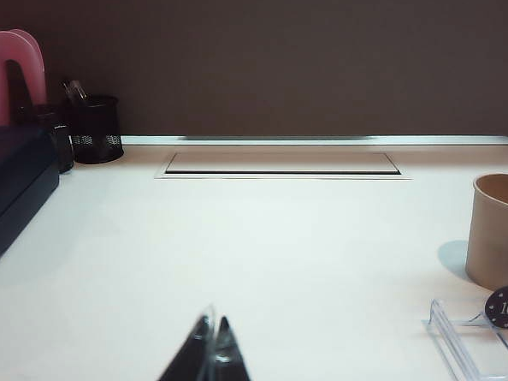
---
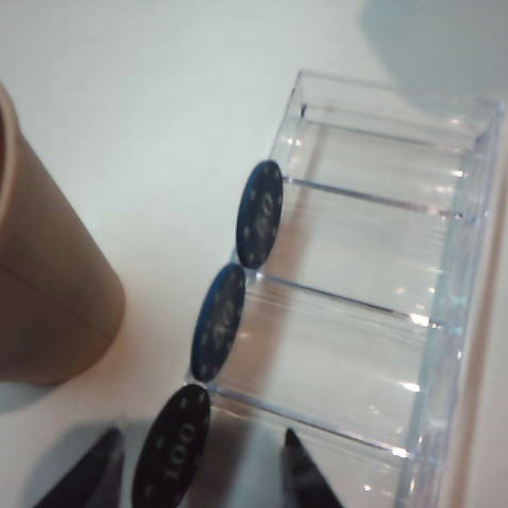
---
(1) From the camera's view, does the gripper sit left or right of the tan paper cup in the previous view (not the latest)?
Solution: Left.
